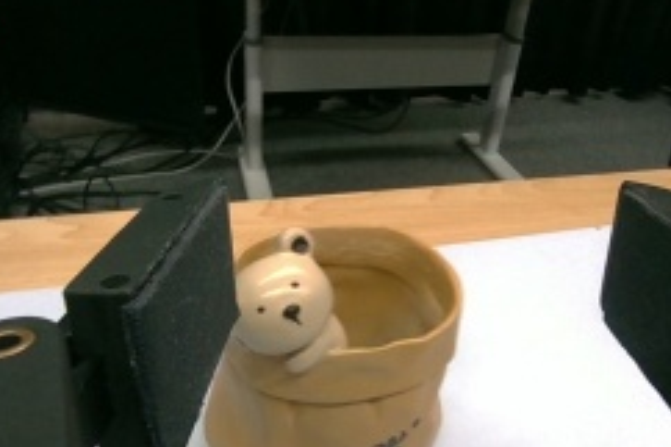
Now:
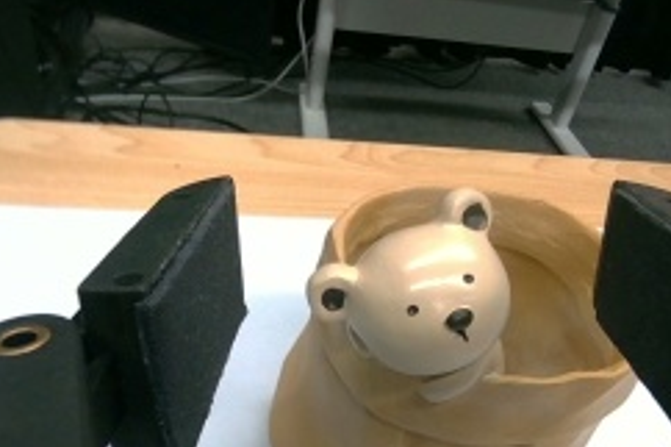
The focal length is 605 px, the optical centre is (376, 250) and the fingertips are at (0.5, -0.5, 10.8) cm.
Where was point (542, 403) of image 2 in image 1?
[377, 366]
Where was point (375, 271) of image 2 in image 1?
[238, 291]
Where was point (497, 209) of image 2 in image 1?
[352, 238]
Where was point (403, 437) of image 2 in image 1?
[287, 406]
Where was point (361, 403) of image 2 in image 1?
[254, 387]
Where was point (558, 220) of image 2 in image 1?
[399, 241]
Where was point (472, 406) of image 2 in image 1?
[326, 374]
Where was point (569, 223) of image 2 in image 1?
[408, 242]
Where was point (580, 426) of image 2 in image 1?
[418, 381]
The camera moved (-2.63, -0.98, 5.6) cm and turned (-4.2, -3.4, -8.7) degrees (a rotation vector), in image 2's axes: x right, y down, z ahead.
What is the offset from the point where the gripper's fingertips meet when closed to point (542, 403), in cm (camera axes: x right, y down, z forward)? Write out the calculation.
Same point in image 1: (377, 366)
Lens distortion: small
With the camera's turn undone = (377, 366) rotated by (4.2, 3.4, 8.7) degrees = (399, 322)
Disparity in x = 399 − 542 = -143 px
Pixels from centre = 399 − 376 = 23 px
Depth = (focal length × move right − pixels from centre × move ahead) / disparity = (605 × (-2.63) − 23 × 5.6) / (-143) = (-1591.15 − 128.8) / (-143) = -1719.95 / (-143) = 12.0 cm
Right of the camera = (x − centre x) × depth / focal length = (542 − 376) × 12.0 / 605 = 3.3 cm
Down from the camera = (y − centre y) × depth / focal length = (403 − 250) × 12.0 / 605 = 3.0 cm
Offset = (right, down, depth) − fingertips = (3.3, 3.0, 12.0) − (0.5, -0.5, 10.8) = (2.8, 3.5, 1.2) cm
Is that point where the fingertips would close? no
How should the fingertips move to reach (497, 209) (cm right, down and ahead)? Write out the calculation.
Same point in image 1: (352, 238)
Lens distortion: small
With the camera's turn undone = (352, 238) rotated by (4.2, 3.4, 8.7) degrees = (393, 193)
Disparity in x = 393 − 497 = -104 px
Pixels from centre = 393 − 376 = 17 px
Depth = (focal length × move right − pixels from centre × move ahead) / disparity = (605 × (-2.63) − 17 × 5.6) / (-104) = (-1591.15 − 95.2) / (-104) = -1686.35 / (-104) = 16.2 cm
Right of the camera = (x − centre x) × depth / focal length = (497 − 376) × 16.2 / 605 = 3.2 cm
Down from the camera = (y − centre y) × depth / focal length = (209 − 250) × 16.2 / 605 = -1.1 cm
Offset = (right, down, depth) − fingertips = (3.2, -1.1, 16.2) − (0.5, -0.5, 10.8) = (2.7, -0.6, 5.4) cm
Is that point where the fingertips would close? no
